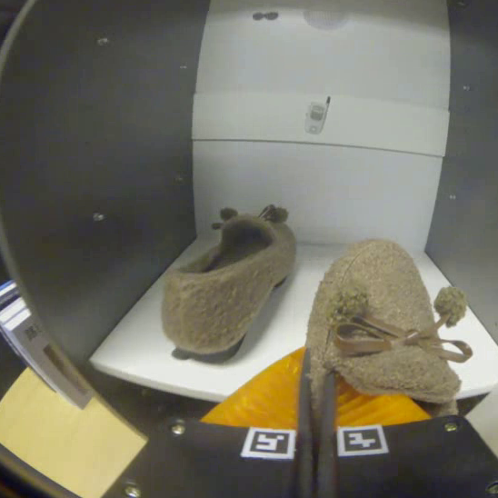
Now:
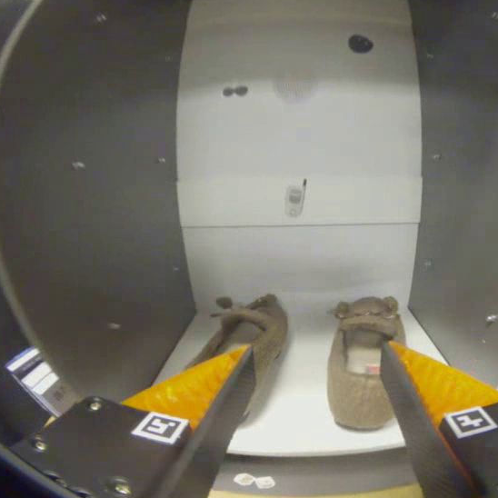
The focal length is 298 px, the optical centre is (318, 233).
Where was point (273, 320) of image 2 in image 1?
[279, 234]
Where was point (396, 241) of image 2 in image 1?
[417, 173]
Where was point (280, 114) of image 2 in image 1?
[309, 37]
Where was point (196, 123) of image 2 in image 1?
[223, 42]
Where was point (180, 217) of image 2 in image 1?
[192, 129]
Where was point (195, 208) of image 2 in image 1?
[210, 120]
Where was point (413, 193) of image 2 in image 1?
[437, 125]
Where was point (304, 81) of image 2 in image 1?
[336, 12]
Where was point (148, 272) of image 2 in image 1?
[150, 172]
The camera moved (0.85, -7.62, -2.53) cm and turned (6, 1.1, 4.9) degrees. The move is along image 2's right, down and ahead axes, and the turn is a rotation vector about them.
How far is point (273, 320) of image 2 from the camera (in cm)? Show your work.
In image 1: (279, 234)
Lens distortion: too large to triangulate
Estimated depth: about 31.9 cm
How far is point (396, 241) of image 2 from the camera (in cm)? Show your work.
In image 1: (417, 173)
Lens distortion: too large to triangulate
Estimated depth: about 41.8 cm
